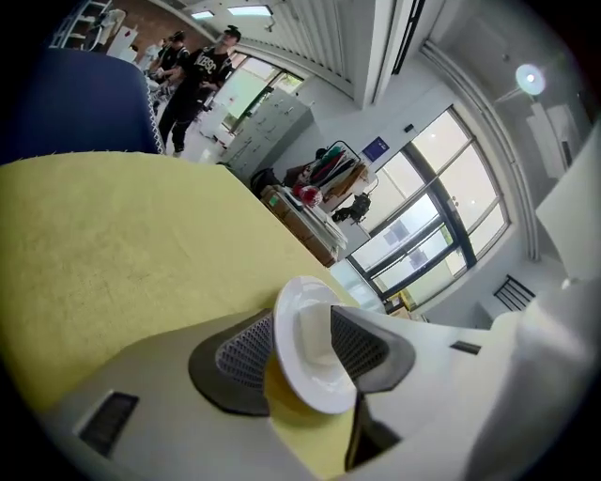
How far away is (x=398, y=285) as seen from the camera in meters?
3.028

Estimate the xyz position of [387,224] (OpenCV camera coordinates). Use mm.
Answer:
(1812, -305, 2772)

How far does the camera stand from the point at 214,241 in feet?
0.437

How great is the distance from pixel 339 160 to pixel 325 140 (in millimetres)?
762

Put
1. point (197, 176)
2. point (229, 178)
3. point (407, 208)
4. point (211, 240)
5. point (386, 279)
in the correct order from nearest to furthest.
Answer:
point (211, 240) → point (197, 176) → point (229, 178) → point (407, 208) → point (386, 279)

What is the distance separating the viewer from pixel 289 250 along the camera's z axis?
22.9 centimetres

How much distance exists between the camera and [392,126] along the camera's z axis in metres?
1.969

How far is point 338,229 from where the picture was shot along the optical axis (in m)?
1.969

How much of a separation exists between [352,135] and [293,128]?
109.7 cm

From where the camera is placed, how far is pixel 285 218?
173.9 cm

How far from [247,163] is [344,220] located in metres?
2.122

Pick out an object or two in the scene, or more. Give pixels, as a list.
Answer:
- plate (324, 390)
- food (315, 331)

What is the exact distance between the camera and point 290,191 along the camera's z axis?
1847 mm

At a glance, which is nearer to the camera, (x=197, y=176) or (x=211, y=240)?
(x=211, y=240)

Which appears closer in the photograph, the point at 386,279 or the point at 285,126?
the point at 285,126

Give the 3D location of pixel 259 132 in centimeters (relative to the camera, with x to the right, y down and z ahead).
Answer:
(-79.7, -198.8, 223.9)

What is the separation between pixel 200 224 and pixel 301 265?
0.155 m

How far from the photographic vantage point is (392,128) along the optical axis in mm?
1982
